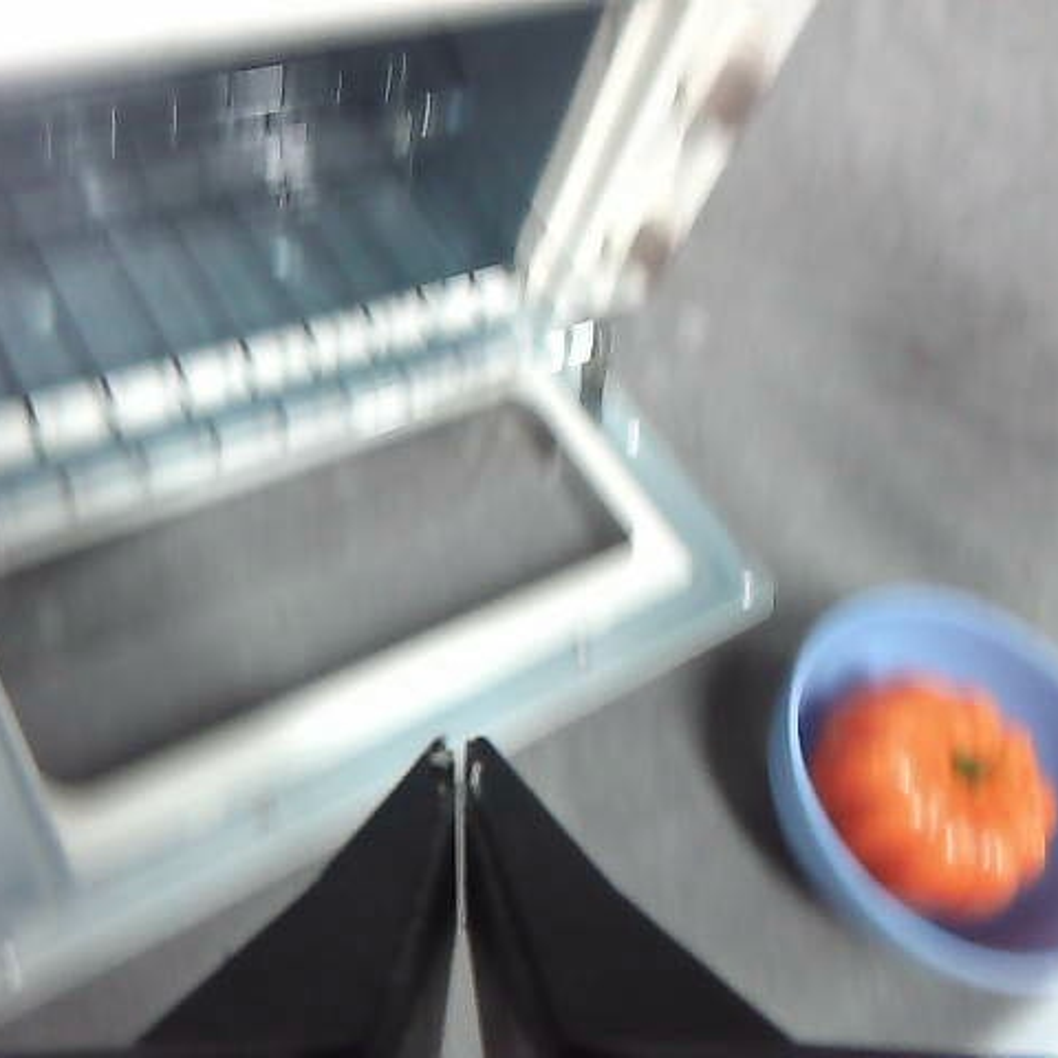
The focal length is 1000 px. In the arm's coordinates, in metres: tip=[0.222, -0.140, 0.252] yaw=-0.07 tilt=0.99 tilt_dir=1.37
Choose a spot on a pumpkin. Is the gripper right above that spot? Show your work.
Pumpkin: at (937, 794)
Going straight down, the gripper lands at: (325, 1054)
Error right in the image ≈ 0.195 m
Error up in the image ≈ 0.075 m
Image right, in the arm's axes = (cos(yaw), sin(yaw)) = (cos(-0.07), sin(-0.07)) = (0.998, -0.070)
Image up, in the arm's axes = (-sin(yaw), cos(yaw)) = (0.070, 0.998)
Move = error right · image right + error up · image up = 0.195 · (0.998, -0.070) + 0.075 · (0.070, 0.998) = (0.200, 0.061) m
Goal = tip + move = (0.222, -0.140) + (0.200, 0.061) = (0.422, -0.079) m
Distance to move = √(0.200² + 0.061²) = 0.209 m
Lined up (within 0.02 m)? 0.209 ≥ 0.02, so no
